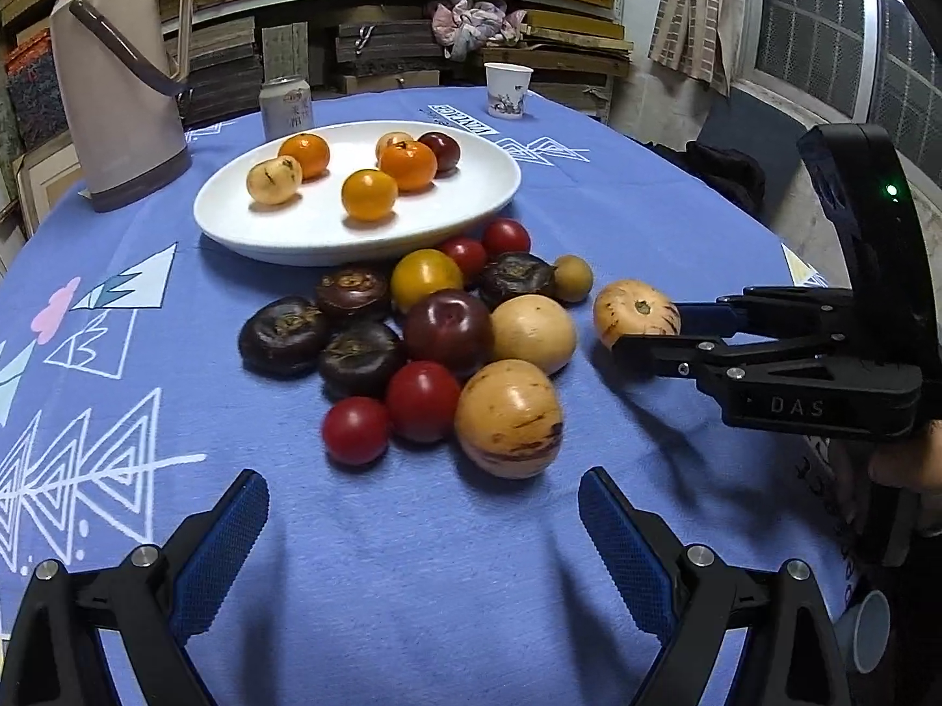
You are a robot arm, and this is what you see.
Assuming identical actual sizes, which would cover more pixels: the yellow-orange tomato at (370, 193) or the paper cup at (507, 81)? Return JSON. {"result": "the yellow-orange tomato"}
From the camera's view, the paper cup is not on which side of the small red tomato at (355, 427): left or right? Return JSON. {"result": "left"}
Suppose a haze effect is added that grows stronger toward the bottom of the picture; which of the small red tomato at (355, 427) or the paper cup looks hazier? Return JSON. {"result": "the small red tomato"}
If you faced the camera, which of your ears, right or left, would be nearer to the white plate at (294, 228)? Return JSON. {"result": "right"}
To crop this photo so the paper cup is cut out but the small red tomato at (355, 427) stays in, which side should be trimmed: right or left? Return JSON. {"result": "right"}
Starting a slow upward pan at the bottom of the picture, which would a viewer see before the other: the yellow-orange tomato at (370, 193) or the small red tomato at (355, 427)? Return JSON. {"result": "the small red tomato"}
